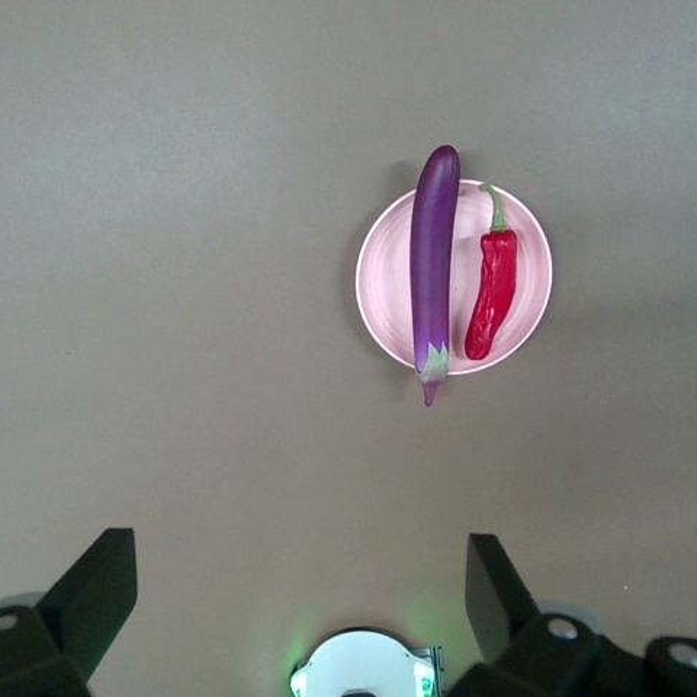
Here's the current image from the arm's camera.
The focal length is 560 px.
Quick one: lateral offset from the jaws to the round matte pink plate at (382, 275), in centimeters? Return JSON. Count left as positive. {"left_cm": -6}
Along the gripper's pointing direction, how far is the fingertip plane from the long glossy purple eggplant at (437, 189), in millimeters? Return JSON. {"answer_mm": 359}
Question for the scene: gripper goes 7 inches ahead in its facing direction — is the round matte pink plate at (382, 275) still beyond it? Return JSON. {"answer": true}
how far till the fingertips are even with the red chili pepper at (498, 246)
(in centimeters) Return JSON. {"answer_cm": 39}
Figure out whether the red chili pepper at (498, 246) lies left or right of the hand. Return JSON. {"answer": "right"}
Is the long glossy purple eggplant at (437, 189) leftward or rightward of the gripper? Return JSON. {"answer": "right"}
